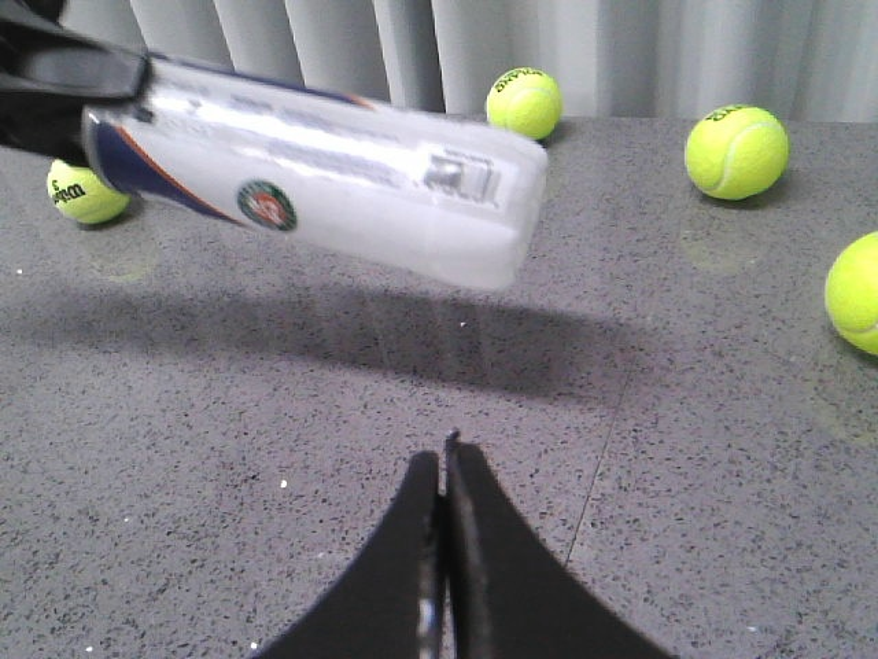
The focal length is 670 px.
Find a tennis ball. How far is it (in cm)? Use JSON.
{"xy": [738, 144], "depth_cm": 45.8}
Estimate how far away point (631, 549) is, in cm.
28.7
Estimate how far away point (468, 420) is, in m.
0.358
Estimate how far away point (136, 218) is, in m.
0.618
